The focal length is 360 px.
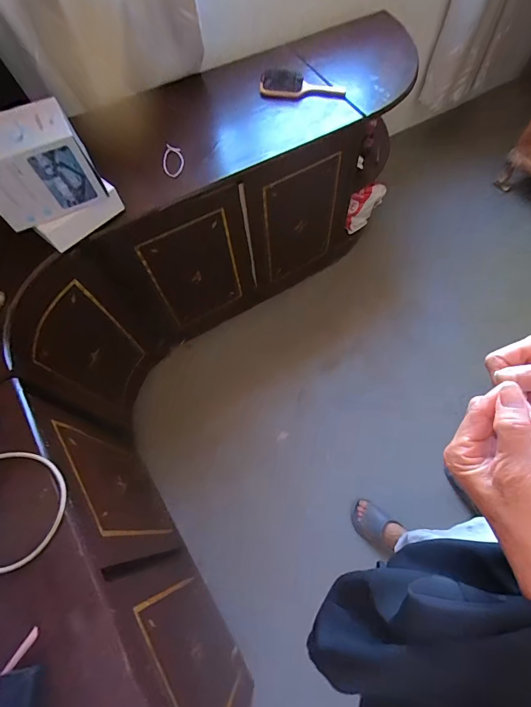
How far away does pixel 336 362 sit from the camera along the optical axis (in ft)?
4.932

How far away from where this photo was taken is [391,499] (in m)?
1.456

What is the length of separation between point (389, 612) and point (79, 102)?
1.352m

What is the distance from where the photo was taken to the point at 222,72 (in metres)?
1.047

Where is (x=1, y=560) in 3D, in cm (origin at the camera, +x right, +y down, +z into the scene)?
(-40.5, 32.5, 59.5)

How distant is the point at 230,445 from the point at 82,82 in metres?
1.224

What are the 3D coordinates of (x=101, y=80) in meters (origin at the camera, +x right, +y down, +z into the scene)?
(-0.422, -0.717, 1.014)

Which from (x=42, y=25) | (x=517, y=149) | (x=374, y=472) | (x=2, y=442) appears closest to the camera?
(x=2, y=442)

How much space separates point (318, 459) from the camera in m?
1.505

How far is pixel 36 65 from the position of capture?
87.7 centimetres

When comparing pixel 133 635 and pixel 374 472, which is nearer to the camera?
pixel 133 635

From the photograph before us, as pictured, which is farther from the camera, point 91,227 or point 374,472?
point 374,472

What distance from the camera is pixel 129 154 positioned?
1260mm

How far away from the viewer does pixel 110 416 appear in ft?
3.532

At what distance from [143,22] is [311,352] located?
3.625 feet

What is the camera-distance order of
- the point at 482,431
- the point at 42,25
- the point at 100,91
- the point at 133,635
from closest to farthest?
the point at 482,431, the point at 133,635, the point at 42,25, the point at 100,91

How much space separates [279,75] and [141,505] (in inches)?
49.06

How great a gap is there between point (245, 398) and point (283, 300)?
0.449 meters

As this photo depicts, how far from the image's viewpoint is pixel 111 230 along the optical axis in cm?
88.5

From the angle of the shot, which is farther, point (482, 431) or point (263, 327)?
point (263, 327)

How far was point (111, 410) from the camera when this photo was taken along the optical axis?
1085 mm

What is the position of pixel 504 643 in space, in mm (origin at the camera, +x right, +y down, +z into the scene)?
(165, 201, 230)

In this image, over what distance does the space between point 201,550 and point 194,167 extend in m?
1.362
